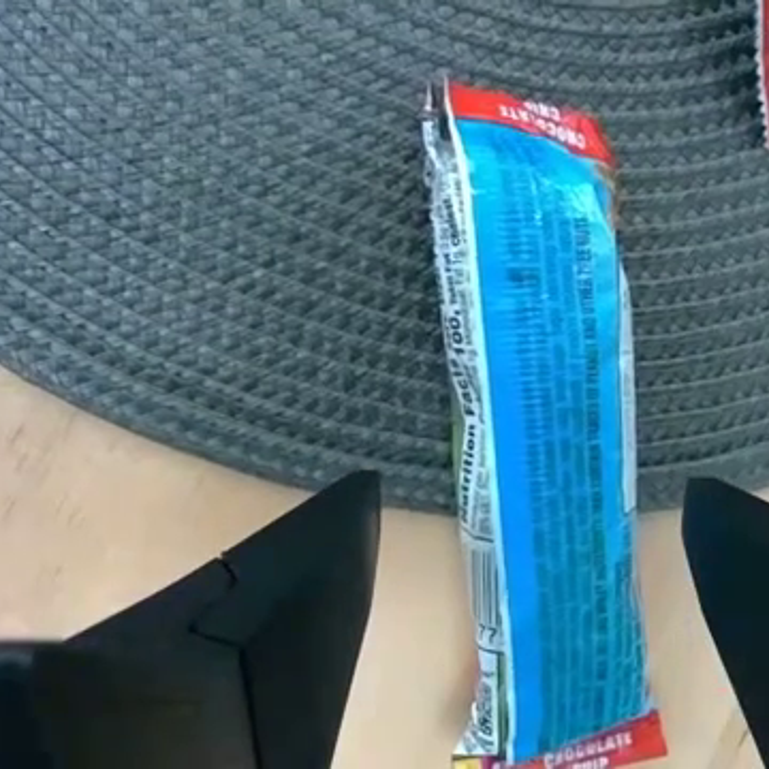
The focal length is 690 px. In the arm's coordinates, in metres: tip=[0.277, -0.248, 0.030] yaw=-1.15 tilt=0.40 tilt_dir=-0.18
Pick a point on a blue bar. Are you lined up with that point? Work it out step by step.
Blue bar: at (532, 406)
Spot straight below the gripper: (531, 501)
Gap right in the picture ≈ 0.000 m
Gap up in the picture ≈ 0.017 m
Picture right, in the arm's axes = (cos(yaw), sin(yaw)) = (cos(-1.15), sin(-1.15)) = (0.408, -0.913)
Picture up, in the arm's axes = (-sin(yaw), cos(yaw)) = (0.913, 0.408)
Move = gap right * picture right + gap up * picture up = 0.000 * (0.408, -0.913) + 0.017 * (0.913, 0.408) = (0.016, 0.007) m
Target = tip + move = (0.277, -0.248) + (0.016, 0.007) = (0.293, -0.241) m
Length of the move = sqrt(0.016^2 + 0.007^2) = 0.017 m
Lined up (within 0.02 m)? 0.017 < 0.02, so yes
